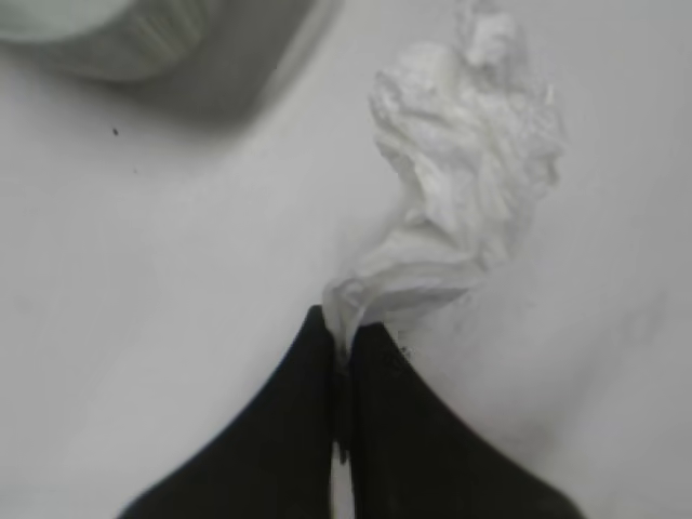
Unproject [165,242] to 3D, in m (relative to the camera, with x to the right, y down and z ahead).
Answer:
(-0.079, 0.001, 0.230)

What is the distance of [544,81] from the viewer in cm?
23.2

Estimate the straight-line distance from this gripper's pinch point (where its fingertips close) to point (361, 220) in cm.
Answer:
11.7

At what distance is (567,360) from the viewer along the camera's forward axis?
0.24 metres

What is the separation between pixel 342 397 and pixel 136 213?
0.504 ft

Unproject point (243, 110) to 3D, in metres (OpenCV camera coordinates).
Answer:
(-0.045, -0.055, 0.228)

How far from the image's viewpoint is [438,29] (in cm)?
22.9

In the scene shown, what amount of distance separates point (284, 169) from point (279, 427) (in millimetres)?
167

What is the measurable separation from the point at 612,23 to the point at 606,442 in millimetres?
186

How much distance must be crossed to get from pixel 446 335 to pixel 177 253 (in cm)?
12.3

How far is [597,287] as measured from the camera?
0.785 feet

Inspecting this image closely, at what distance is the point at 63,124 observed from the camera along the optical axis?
226mm

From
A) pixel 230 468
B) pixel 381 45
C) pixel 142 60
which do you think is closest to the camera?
pixel 230 468

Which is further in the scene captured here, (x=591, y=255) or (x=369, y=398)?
(x=591, y=255)

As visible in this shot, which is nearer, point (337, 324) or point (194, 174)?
point (337, 324)

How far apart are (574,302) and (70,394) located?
22.5 centimetres

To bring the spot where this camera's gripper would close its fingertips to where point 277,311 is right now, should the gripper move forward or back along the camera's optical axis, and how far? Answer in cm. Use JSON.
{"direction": "forward", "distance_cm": 11.2}

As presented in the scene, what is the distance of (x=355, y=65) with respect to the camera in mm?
229

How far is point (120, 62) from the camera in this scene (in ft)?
0.62

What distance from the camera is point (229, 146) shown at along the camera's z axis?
0.752ft

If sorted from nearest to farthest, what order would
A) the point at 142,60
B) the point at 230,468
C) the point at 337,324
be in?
the point at 230,468, the point at 337,324, the point at 142,60

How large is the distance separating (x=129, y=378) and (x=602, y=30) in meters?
0.26

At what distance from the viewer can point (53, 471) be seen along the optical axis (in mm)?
233

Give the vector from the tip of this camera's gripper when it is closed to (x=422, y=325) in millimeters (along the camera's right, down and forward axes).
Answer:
(34, 13, 116)

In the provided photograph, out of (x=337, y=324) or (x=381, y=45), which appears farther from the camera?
(x=381, y=45)

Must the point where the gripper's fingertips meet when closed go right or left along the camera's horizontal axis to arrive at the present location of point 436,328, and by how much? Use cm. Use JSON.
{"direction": "right", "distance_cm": 4.0}

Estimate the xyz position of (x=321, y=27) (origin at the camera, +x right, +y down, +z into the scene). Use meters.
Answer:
(-0.011, -0.090, 0.227)
